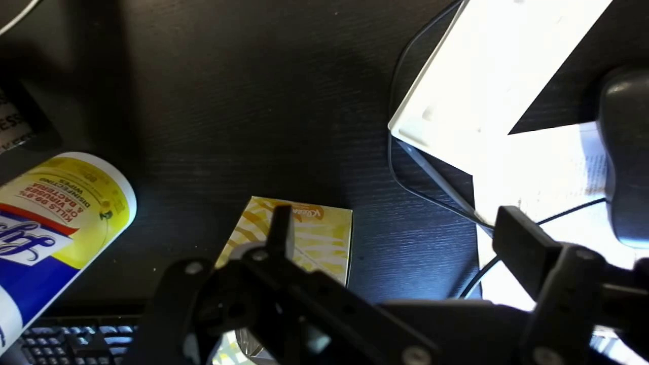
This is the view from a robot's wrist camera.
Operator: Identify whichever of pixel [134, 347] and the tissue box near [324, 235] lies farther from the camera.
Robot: the tissue box near [324, 235]
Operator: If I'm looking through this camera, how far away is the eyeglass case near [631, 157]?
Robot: 12.2 inches
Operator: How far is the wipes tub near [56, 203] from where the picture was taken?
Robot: 13.2 inches
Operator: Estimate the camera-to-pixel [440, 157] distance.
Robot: 13.5 inches
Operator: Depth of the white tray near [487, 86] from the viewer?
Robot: 12.5 inches
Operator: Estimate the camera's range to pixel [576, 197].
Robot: 14.4 inches
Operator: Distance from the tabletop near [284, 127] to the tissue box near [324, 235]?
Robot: 4.5 inches
